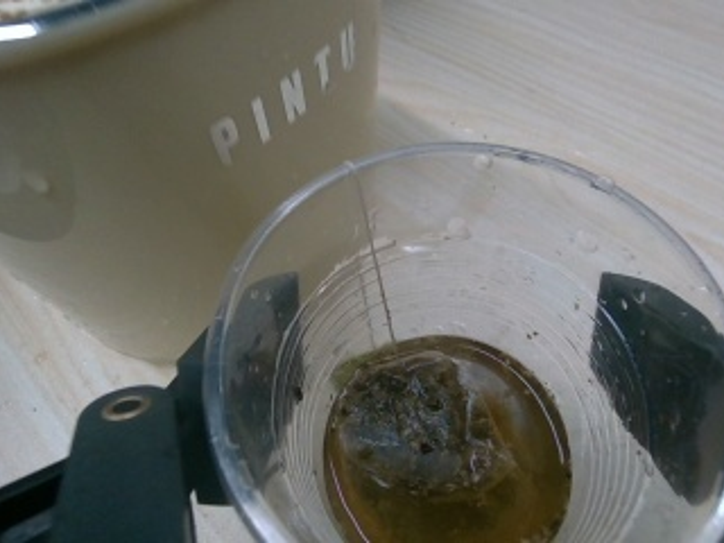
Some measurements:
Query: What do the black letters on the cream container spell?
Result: The letters are white; they spell PINTU
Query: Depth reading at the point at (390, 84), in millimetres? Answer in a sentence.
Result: The picture puts the point at (390, 84) at a depth of 270 mm.
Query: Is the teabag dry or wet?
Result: Wet, sitting in brown liquid
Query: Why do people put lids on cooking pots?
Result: A lid keeps heat and steam in, so food cooks faster.
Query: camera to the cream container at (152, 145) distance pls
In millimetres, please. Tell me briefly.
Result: The depth of the cream container at (152, 145) is 105 mm.
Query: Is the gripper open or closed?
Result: Open
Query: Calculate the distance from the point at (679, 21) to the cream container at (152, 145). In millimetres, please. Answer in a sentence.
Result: Going straight from the point at (679, 21) to the cream container at (152, 145) covers 337 mm.
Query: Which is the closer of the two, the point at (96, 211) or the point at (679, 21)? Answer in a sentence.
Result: Between the point at (96, 211) and the point at (679, 21), the one more in the foreground is the point at (96, 211).
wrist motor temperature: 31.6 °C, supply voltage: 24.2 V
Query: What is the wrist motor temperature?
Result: The wrist motor temperature is 31.6 °C.
